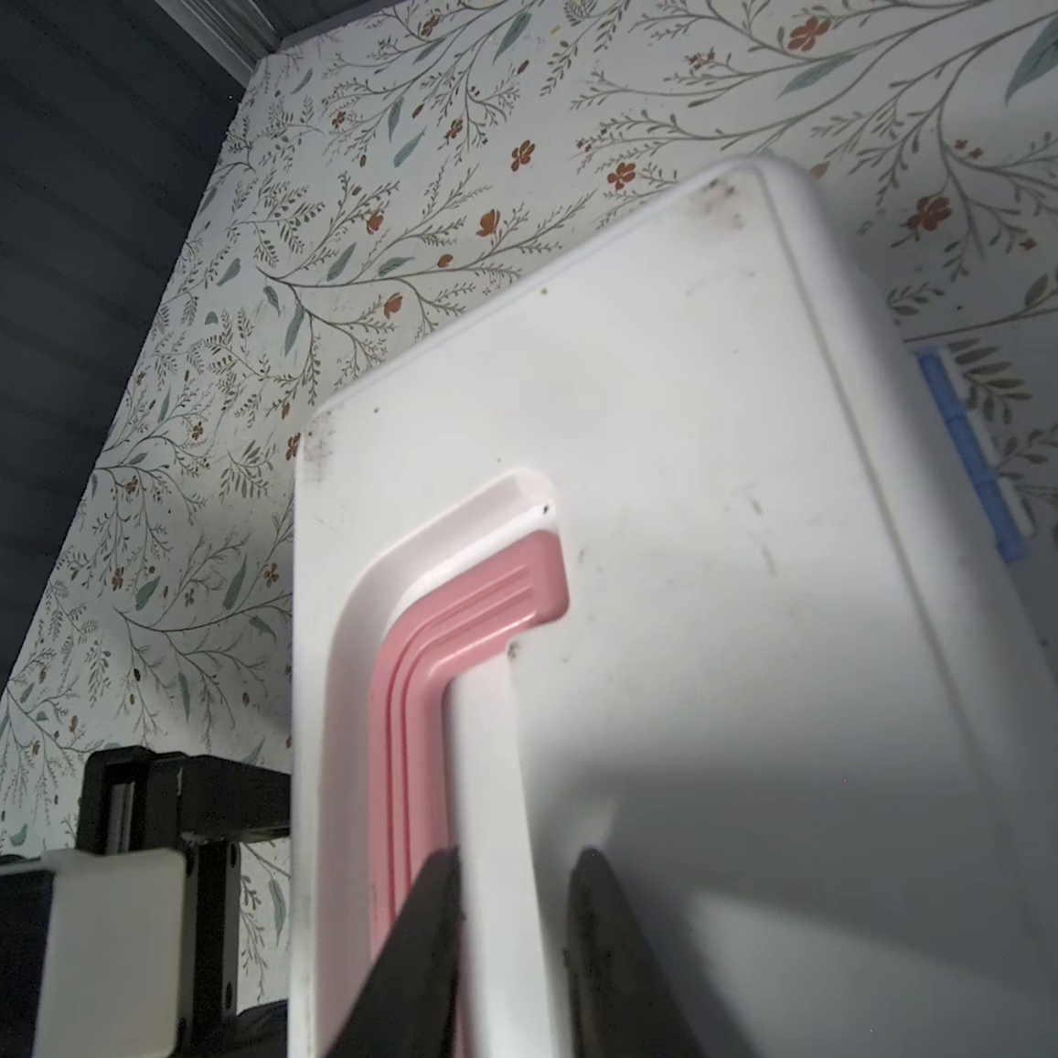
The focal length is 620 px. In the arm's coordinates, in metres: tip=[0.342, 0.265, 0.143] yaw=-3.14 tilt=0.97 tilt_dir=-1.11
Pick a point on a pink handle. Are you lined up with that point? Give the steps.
Pink handle: at (478, 608)
Going straight down, the gripper lands at: (537, 879)
Error right in the image: about -0.013 m
Error up in the image: about 0.045 m
Image right, in the arm's axes = (cos(yaw), sin(yaw)) = (cos(-3.14), sin(-3.14)) = (-1.000, -0.002)
Image up, in the arm's axes = (-sin(yaw), cos(yaw)) = (0.002, -1.000)
Move = error right * image right + error up * image up = -0.013 * (-1.000, -0.002) + 0.045 * (0.002, -1.000) = (0.013, -0.045) m
Goal = tip + move = (0.342, 0.265) + (0.013, -0.045) = (0.355, 0.220) m
Distance to move = sqrt(0.013^2 + (-0.045)^2) = 0.047 m
Lined up (within 0.02 m)? 0.047 >= 0.02, so no
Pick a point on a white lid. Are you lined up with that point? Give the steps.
White lid: at (698, 400)
Going straight down, the gripper lands at: (537, 879)
Error right in the image: about 0.036 m
Error up in the image: about 0.071 m
Image right, in the arm's axes = (cos(yaw), sin(yaw)) = (cos(-3.14), sin(-3.14)) = (-1.000, -0.002)
Image up, in the arm's axes = (-sin(yaw), cos(yaw)) = (0.002, -1.000)
Move = error right * image right + error up * image up = 0.036 * (-1.000, -0.002) + 0.071 * (0.002, -1.000) = (-0.036, -0.071) m
Goal = tip + move = (0.342, 0.265) + (-0.036, -0.071) = (0.306, 0.194) m
Distance to move = sqrt((-0.036)^2 + (-0.071)^2) = 0.080 m
Lined up (within 0.02 m)? 0.080 >= 0.02, so no
